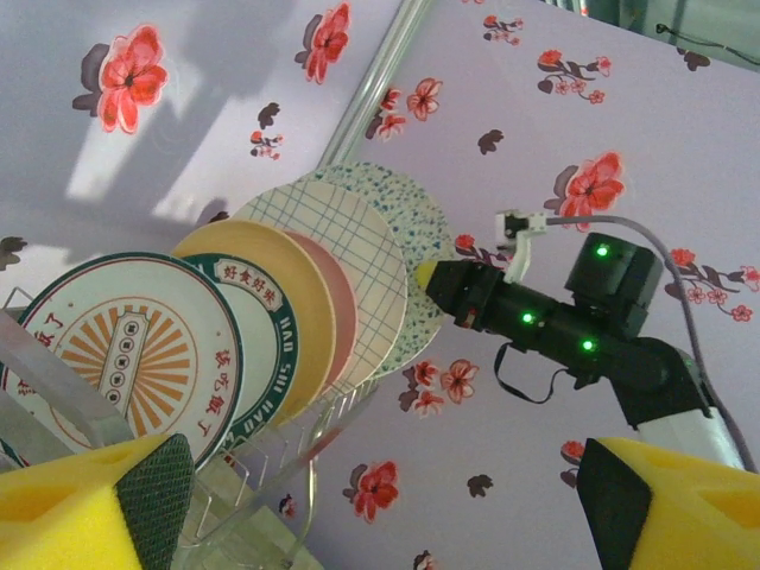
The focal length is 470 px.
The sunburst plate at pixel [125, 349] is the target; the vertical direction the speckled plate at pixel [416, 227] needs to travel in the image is down.
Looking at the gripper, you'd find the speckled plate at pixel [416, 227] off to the right in this shot.
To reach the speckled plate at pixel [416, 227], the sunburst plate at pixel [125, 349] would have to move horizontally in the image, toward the right.
